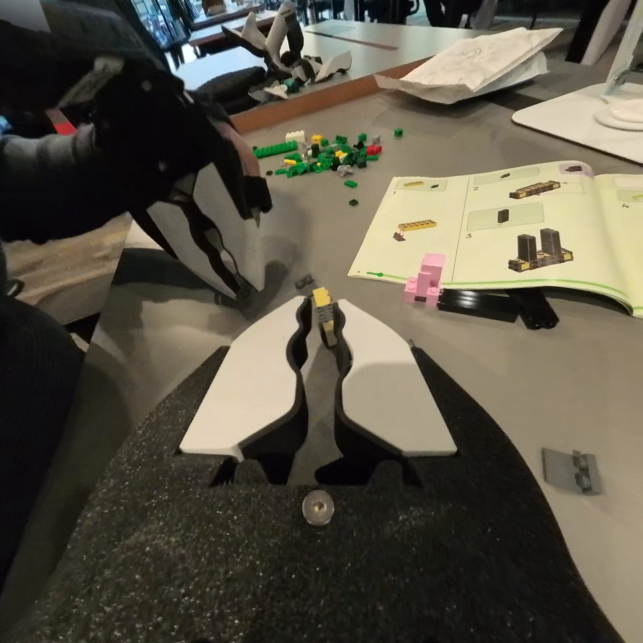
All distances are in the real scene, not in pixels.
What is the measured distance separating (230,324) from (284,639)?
21.0 centimetres

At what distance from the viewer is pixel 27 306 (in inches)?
9.09

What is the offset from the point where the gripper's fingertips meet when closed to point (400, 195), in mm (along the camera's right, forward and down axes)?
(88, 161, -133)

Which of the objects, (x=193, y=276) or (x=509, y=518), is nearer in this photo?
(x=509, y=518)

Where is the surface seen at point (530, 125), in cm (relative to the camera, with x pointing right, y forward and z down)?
(26.4, 34.2, -24.8)

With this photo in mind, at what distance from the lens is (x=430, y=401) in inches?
2.96

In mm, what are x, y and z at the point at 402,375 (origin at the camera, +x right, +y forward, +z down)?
(25, 83, 17)

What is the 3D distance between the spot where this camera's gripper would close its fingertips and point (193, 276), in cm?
19.5

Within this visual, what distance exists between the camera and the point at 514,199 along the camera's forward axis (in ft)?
0.81

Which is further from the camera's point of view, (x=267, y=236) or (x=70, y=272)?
(x=70, y=272)

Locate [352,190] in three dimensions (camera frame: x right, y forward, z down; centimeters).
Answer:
(3.7, 32.9, -15.9)

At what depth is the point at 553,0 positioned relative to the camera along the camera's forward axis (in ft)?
10.11

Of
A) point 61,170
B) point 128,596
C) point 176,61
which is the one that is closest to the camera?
point 128,596

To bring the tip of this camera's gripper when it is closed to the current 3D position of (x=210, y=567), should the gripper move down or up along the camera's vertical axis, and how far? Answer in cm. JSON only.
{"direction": "down", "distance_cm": 4.8}

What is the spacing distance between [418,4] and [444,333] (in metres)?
5.05

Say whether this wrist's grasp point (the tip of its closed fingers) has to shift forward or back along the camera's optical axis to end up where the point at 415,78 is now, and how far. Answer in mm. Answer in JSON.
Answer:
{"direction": "forward", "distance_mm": 311}

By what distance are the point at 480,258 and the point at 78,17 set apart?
272 millimetres

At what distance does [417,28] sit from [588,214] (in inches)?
35.36

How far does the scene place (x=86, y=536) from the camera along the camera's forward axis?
49mm

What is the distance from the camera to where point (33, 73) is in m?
0.11

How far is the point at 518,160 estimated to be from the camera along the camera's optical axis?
305 millimetres

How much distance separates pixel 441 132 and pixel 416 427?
0.46 m

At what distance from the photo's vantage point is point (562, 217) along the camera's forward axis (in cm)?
21.2

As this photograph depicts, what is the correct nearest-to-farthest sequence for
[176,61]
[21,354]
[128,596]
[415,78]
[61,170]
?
[128,596] → [21,354] → [61,170] → [415,78] → [176,61]

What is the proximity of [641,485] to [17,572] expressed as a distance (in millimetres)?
315

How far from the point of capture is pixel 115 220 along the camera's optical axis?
6.646 feet

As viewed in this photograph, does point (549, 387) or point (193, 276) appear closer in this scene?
point (549, 387)
